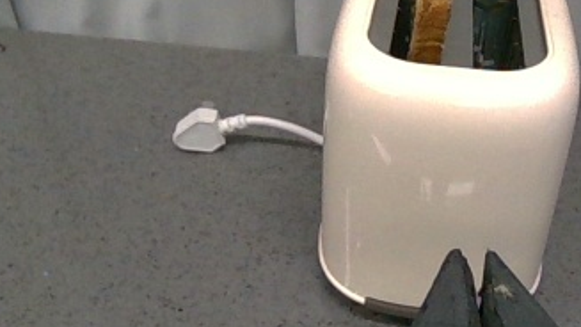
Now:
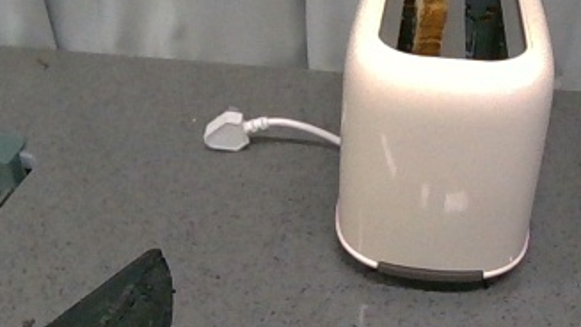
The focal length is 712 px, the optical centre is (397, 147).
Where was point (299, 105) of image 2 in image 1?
[284, 98]
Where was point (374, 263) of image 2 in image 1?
[360, 299]
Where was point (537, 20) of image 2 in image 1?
[559, 15]
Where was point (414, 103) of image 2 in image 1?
[409, 121]
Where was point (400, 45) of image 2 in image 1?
[395, 43]
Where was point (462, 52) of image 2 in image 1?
[469, 51]
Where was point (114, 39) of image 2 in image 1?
[81, 18]
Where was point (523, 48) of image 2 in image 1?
[542, 53]
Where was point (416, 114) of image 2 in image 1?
[411, 134]
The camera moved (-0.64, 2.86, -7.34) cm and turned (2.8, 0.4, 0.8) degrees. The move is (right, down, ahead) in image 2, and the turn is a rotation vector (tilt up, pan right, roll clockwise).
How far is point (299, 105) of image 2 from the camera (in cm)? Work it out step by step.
Same point in image 1: (284, 98)
Lens distortion: small
Corrected for the turn = (284, 98) rotated by (-2.8, -0.4, -0.8) degrees = (279, 134)
Disparity in y = 134 − 105 = 29 px
Pixels from centre = 134 − 147 = -13 px
Depth = (focal length × move down − pixels from centre × move ahead) / disparity = (712 × 2.86 − (-13) × (-7.34)) / 29 = (2036.32 − 95.42) / 29 = 1940.9 / 29 = 66.9 cm
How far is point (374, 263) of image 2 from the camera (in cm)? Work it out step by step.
Same point in image 1: (360, 299)
Lens distortion: small
Corrected for the turn = (360, 299) rotated by (-2.8, -0.4, -0.8) degrees = (357, 336)
Disparity in y = 336 − 263 = 73 px
Pixels from centre = 336 − 147 = 189 px
Depth = (focal length × move down − pixels from centre × move ahead) / disparity = (712 × 2.86 − 189 × (-7.34)) / 73 = (2036.32 − (-1387.26)) / 73 = 3423.58 / 73 = 46.9 cm
